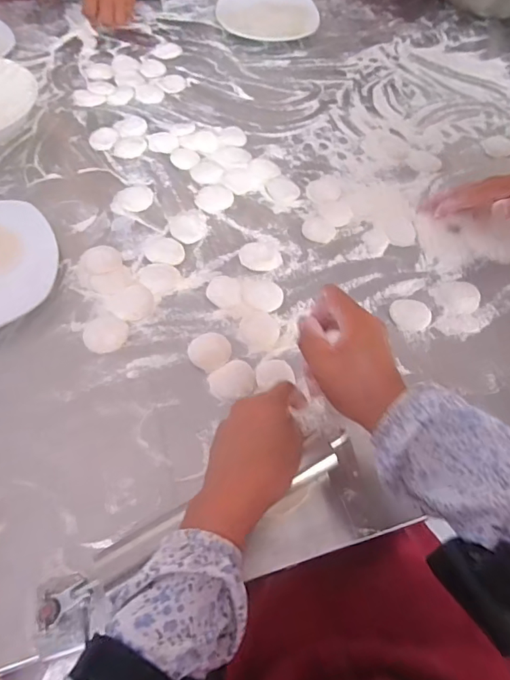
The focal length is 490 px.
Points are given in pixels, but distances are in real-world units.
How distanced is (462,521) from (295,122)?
1.906 feet

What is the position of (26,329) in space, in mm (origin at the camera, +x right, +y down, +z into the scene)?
(-232, -12, 506)

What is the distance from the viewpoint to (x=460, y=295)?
55.1 cm

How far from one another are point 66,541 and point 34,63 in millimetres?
689

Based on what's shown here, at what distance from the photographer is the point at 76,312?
517 millimetres

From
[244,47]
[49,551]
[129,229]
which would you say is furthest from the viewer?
[244,47]

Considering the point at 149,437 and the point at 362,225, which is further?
the point at 362,225

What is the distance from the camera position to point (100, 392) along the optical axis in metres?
0.471

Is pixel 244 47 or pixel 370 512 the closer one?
pixel 370 512

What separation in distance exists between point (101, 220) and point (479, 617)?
1.717 feet

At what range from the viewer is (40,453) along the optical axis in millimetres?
443

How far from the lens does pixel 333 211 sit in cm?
60.9

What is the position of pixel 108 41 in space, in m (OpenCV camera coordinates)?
(-0.239, -0.488, 0.777)

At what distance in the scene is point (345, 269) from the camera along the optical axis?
22.27 inches

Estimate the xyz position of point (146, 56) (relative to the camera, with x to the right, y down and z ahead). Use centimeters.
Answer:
(-17.2, -45.2, 75.8)

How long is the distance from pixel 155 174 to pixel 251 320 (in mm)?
254

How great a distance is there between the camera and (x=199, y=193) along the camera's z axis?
0.610 metres

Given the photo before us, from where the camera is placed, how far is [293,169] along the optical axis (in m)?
0.648

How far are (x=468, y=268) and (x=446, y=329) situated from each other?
0.098 metres

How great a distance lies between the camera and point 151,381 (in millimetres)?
480

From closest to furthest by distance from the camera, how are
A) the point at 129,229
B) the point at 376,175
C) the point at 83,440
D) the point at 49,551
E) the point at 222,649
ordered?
the point at 222,649, the point at 49,551, the point at 83,440, the point at 129,229, the point at 376,175

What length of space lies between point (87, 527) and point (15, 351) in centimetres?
19.0

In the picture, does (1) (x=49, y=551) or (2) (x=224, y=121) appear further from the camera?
(2) (x=224, y=121)
